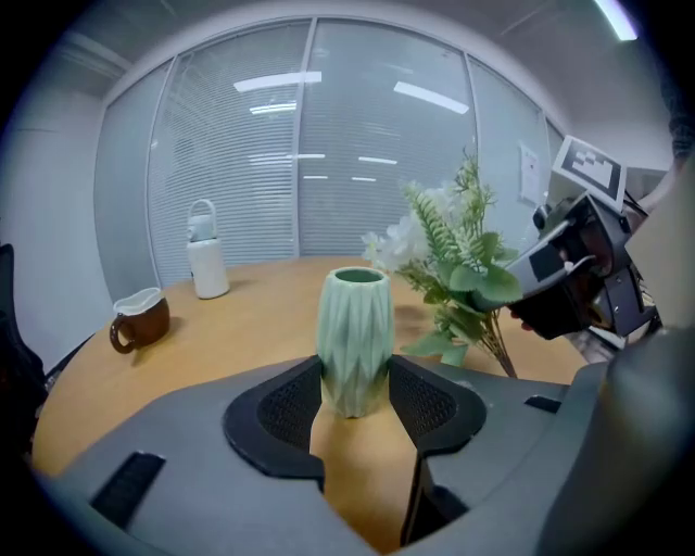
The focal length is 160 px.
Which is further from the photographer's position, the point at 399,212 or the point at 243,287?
the point at 399,212

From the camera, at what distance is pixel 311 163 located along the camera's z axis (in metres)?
0.703

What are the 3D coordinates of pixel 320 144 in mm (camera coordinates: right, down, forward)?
(-145, -650, 676)

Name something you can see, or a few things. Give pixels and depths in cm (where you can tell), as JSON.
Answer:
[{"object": "vase", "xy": [355, 326], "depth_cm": 8.1}, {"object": "ceiling strip light", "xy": [614, 14]}]

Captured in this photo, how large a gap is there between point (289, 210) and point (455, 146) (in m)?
1.030

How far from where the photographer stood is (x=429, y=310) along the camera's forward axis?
0.303 meters

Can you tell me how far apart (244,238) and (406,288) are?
2.726ft

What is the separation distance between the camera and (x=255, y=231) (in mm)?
775

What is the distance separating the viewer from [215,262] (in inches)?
11.87

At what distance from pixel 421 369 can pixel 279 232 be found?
86.7 cm

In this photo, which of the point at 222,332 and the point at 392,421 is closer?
the point at 392,421

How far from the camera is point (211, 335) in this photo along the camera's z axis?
20.3cm

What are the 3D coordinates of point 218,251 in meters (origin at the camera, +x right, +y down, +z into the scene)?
(-0.294, -0.056, 0.308)

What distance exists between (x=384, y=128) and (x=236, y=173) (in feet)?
2.629

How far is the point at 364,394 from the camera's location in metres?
0.098

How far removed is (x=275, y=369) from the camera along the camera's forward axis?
7.2 centimetres

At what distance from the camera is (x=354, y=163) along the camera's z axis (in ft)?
2.375

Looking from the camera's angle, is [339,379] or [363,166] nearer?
[339,379]
